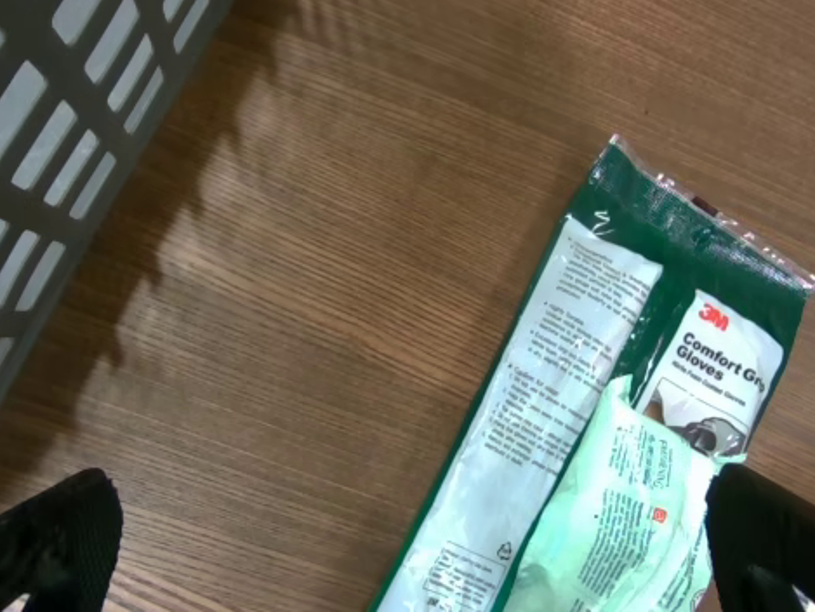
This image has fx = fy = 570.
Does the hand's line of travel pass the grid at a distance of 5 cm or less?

nope

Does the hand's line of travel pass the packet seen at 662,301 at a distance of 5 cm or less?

nope

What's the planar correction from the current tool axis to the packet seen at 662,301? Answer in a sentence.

It's 11.9 cm right and 4.6 cm down in the gripper's frame.

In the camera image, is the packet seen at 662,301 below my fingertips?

Nope.

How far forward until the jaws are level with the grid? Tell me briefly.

Looks like 7.3 cm.

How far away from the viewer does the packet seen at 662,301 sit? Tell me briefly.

Depth: 26.9 cm.

